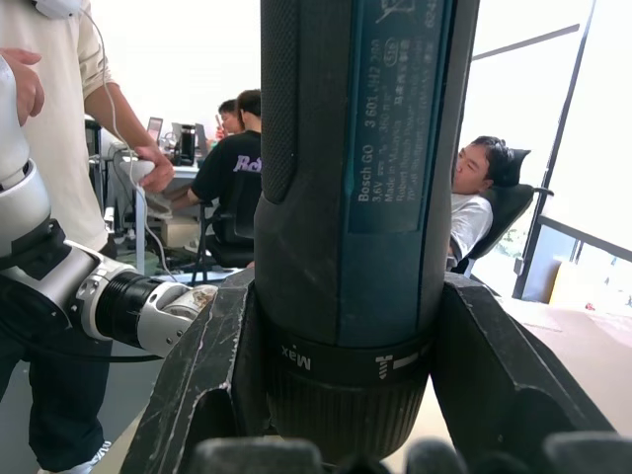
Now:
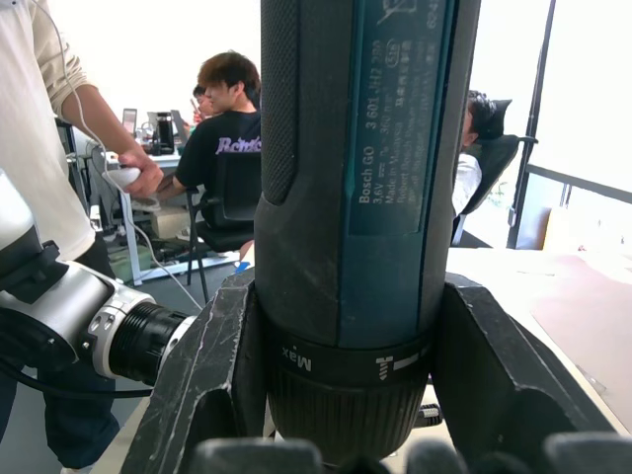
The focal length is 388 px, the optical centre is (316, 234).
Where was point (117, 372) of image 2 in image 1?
moved
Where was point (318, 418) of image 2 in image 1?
on the gripper
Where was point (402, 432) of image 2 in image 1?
on the gripper
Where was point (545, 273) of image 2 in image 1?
[551, 327]
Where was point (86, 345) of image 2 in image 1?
moved
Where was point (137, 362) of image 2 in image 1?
moved
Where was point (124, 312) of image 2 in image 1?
moved
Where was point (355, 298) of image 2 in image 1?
moved
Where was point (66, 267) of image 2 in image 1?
moved
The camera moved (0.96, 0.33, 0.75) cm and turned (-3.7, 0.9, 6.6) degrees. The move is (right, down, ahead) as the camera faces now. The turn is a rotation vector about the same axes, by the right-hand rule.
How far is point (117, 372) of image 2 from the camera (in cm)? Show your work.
In image 1: it moved, so can't triangulate
Depth: about 28.6 cm
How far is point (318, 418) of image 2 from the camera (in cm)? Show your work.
In image 1: it moves with the camera, so can't triangulate
Depth: about 7.8 cm
